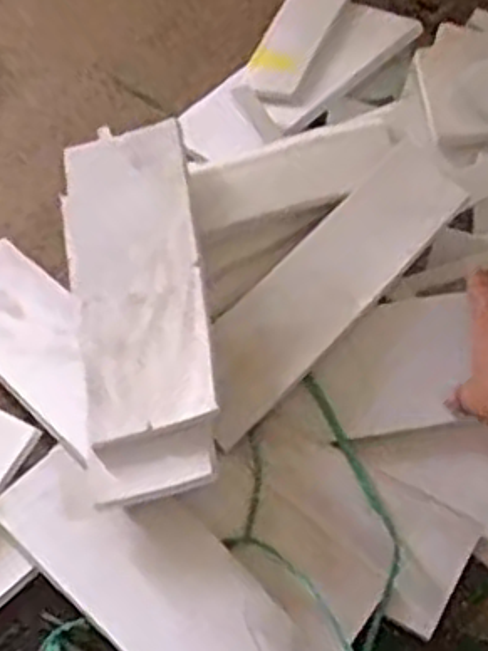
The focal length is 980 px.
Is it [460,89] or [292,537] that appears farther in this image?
[460,89]

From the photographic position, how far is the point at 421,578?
2.388 feet

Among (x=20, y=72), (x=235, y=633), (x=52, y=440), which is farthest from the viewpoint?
(x=20, y=72)

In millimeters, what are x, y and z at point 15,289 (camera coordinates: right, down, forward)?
(-198, -31, 870)

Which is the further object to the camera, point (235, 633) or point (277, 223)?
point (277, 223)

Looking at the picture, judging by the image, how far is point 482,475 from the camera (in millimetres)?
731

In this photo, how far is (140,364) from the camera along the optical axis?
770mm

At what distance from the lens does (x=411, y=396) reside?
77.8 centimetres

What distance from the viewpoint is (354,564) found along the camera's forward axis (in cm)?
73.8

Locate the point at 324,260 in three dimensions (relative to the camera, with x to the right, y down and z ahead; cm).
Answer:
(6.8, -5.4, 82.7)

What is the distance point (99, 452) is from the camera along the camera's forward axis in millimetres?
742

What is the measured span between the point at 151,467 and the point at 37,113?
48.1 cm

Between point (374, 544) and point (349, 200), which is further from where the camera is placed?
point (349, 200)

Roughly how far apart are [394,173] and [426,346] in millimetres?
148

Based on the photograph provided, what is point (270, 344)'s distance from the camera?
32.36 inches

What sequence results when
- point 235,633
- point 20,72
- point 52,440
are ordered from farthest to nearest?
point 20,72, point 52,440, point 235,633

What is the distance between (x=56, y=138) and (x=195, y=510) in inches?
18.25

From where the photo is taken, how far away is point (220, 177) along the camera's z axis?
83.3cm

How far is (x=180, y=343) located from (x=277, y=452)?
121 millimetres

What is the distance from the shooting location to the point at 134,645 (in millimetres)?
703

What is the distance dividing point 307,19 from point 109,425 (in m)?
0.489

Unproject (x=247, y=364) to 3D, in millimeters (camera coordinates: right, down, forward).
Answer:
(4, 33, 818)

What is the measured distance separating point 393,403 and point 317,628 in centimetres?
18.7
